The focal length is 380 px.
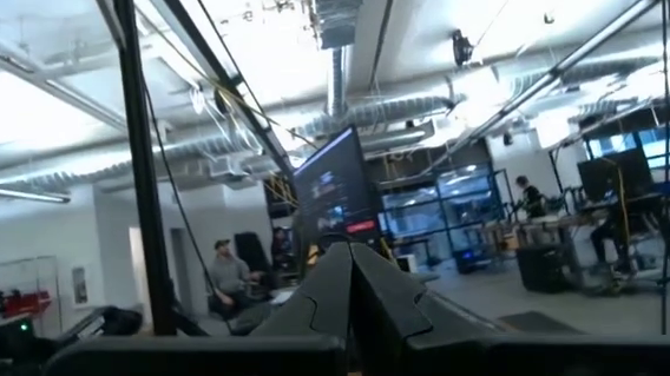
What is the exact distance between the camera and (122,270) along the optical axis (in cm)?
469.4

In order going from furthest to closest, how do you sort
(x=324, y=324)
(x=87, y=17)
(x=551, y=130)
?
(x=551, y=130), (x=87, y=17), (x=324, y=324)

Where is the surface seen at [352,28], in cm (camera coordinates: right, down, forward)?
(12.6, -121.6, 294.1)

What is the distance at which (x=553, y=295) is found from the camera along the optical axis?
4.48 m

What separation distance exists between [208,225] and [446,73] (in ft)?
11.65

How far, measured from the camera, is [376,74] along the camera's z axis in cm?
436.4

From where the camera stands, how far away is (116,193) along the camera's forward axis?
5.00 metres

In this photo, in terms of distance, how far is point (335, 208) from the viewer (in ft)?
4.48

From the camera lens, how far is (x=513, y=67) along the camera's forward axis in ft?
15.37

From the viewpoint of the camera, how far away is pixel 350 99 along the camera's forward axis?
4669 millimetres

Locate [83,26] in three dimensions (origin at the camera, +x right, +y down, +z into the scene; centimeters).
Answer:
(-184.5, -118.4, 269.6)

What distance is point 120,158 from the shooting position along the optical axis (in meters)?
4.30

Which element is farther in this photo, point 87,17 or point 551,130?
point 551,130

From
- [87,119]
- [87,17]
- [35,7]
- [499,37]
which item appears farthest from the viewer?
[499,37]

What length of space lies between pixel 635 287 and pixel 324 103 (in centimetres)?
389.4

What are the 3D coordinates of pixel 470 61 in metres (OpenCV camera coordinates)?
(1.525, -1.431, 4.427)

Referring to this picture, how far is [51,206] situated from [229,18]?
11.829 feet

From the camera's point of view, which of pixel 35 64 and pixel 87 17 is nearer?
pixel 87 17

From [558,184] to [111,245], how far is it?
600.3 cm

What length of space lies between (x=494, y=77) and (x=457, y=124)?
3.208 ft

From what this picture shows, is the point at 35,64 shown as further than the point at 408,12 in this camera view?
No

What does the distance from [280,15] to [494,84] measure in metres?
3.08

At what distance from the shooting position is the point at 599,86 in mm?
5349
